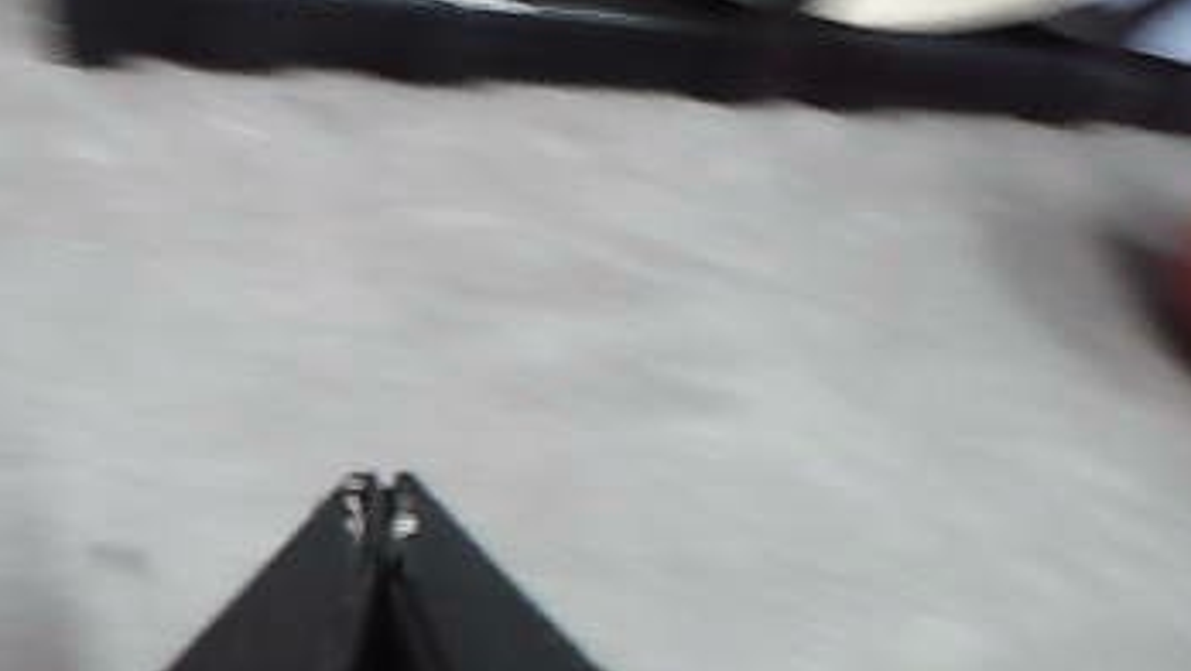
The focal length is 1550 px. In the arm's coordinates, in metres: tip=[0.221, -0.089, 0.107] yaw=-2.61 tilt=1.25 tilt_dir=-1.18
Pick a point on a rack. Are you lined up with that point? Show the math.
Rack: at (628, 22)
Going straight down, the gripper lands: below the picture
Error right in the picture ≈ 0.093 m
Error up in the picture ≈ 0.234 m
Picture right, in the arm's axes = (cos(yaw), sin(yaw)) = (cos(-2.61), sin(-2.61)) = (-0.862, -0.507)
Picture up, in the arm's axes = (-sin(yaw), cos(yaw)) = (0.507, -0.862)
Move = error right * picture right + error up * picture up = 0.093 * (-0.862, -0.507) + 0.234 * (0.507, -0.862) = (0.038, -0.249) m
Target = tip + move = (0.221, -0.089) + (0.038, -0.249) = (0.259, -0.338) m
Distance to move = sqrt(0.038^2 + (-0.249)^2) = 0.252 m
Lined up (within 0.02 m)? 0.252 >= 0.02, so no
